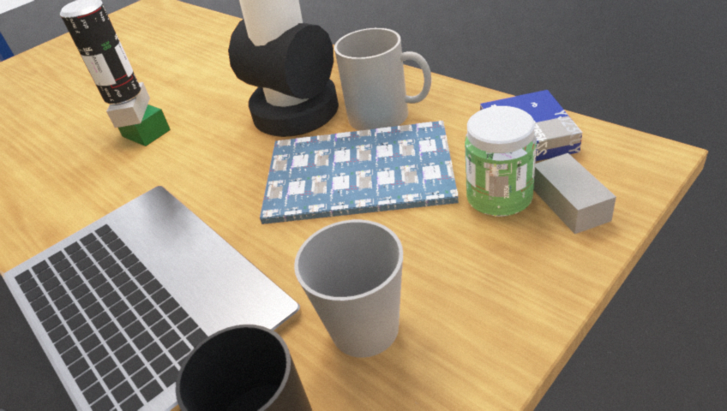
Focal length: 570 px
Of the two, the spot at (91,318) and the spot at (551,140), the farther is the spot at (551,140).
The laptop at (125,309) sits 57 cm from the camera.
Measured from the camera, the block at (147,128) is 82 cm away.
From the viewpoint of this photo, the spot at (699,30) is 248 cm away.
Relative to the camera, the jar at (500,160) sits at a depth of 56 cm.
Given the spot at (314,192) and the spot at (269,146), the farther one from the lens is the spot at (269,146).
